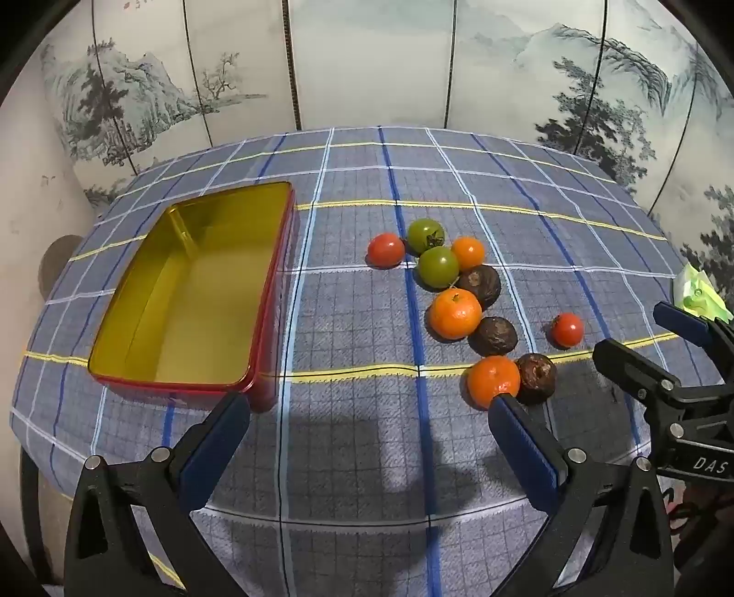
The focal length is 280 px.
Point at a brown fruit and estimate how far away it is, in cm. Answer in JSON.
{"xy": [536, 368], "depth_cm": 17.8}
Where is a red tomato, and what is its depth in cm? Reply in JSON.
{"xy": [386, 251], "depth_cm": 24.9}
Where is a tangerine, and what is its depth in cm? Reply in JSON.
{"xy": [454, 313], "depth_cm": 19.9}
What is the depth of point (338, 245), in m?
0.29
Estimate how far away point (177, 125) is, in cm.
81.5
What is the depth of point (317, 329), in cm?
22.7
